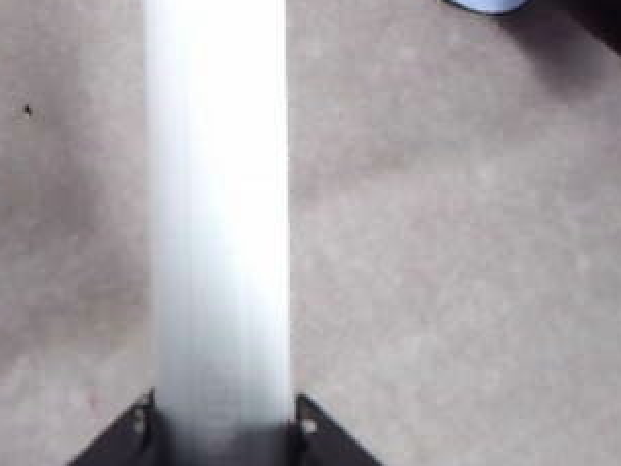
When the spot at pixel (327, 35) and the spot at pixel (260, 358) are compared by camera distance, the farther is the spot at pixel (327, 35).
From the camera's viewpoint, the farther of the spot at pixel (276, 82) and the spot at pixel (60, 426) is the spot at pixel (60, 426).
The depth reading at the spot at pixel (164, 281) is 12 centimeters.
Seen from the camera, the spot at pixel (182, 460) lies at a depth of 12 centimeters.
